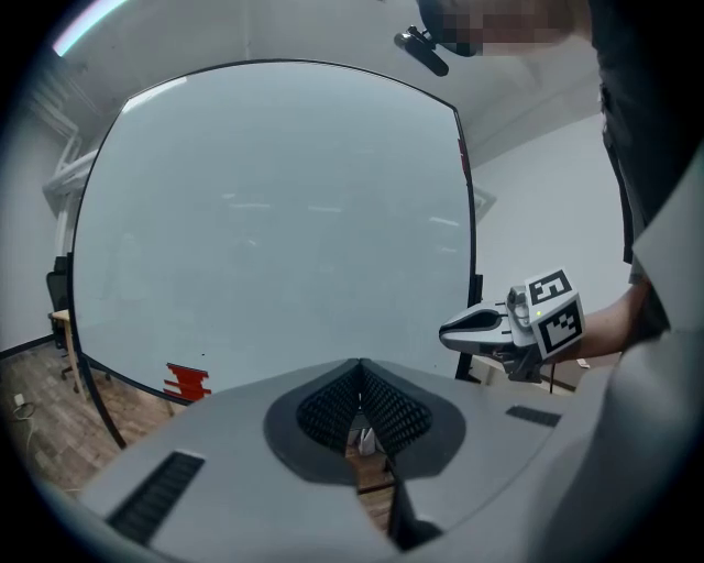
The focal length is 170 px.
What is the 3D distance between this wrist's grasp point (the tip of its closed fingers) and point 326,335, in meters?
0.199

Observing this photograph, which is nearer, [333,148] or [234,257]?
[234,257]

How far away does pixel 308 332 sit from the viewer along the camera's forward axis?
0.933ft

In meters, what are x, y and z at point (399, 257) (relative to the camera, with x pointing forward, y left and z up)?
(0.322, -0.089, 0.043)

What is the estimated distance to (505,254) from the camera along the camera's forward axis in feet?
4.327

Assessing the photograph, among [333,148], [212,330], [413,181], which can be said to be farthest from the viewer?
[413,181]

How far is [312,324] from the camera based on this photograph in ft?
0.938

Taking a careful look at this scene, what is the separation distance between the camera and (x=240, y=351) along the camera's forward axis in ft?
0.834

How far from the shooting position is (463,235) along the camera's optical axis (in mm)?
365

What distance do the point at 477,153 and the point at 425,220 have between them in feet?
7.625

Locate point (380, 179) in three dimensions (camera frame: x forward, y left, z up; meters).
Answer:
(0.307, -0.051, 0.204)

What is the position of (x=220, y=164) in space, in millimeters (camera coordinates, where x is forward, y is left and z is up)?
(230, 260, 224)

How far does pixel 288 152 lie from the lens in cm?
26.2

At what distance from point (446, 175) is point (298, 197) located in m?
0.360

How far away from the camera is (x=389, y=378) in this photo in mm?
79

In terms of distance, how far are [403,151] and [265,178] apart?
0.303 m

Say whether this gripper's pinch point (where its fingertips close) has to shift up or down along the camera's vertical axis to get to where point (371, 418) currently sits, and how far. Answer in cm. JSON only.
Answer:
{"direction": "down", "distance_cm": 3.2}

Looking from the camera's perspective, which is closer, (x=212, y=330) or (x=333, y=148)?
(x=212, y=330)

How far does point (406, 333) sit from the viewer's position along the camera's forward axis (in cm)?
33.3

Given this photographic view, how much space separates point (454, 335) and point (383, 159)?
358 mm

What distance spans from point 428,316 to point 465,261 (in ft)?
0.565

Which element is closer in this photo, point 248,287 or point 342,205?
point 248,287

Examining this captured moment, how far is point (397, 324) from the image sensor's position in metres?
0.327

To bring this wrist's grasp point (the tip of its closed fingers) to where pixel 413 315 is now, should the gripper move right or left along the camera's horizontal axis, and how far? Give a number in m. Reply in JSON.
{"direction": "right", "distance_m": 0.114}

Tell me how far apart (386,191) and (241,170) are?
11.27 inches

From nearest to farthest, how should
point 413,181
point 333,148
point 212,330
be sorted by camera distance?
point 212,330, point 333,148, point 413,181

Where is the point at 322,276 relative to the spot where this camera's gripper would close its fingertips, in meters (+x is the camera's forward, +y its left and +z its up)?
(0.177, 0.065, 0.059)
